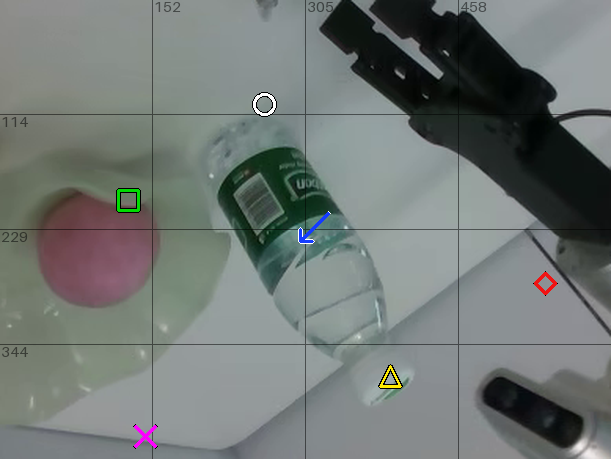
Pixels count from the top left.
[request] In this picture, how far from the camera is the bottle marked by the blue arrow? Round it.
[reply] 20 inches.
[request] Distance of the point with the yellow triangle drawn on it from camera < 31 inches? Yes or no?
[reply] Yes.
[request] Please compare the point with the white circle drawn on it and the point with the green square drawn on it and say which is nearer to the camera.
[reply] The point with the green square drawn on it.
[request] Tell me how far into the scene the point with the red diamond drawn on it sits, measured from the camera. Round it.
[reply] 36 inches.
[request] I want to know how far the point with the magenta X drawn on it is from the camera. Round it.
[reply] 34 inches.
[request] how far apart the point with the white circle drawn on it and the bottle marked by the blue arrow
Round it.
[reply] 4 inches.
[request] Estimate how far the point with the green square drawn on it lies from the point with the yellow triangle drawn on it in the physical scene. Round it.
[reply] 6 inches.
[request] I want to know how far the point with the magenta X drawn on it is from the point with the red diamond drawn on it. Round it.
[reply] 16 inches.
